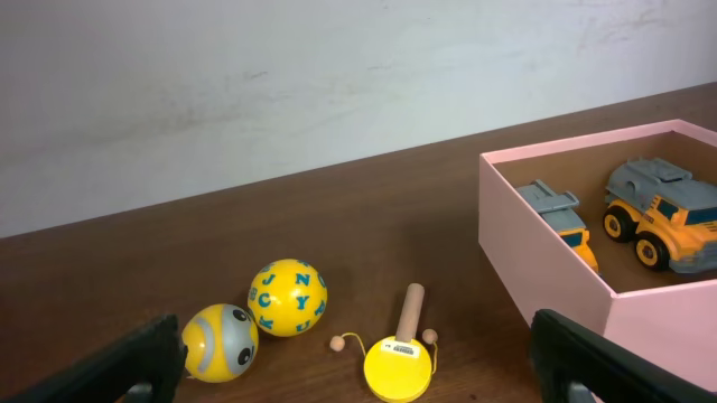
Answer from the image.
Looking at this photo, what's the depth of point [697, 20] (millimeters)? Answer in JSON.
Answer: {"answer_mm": 621}
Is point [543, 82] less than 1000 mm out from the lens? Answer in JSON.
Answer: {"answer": true}
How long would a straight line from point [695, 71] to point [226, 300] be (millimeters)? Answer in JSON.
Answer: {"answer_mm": 881}
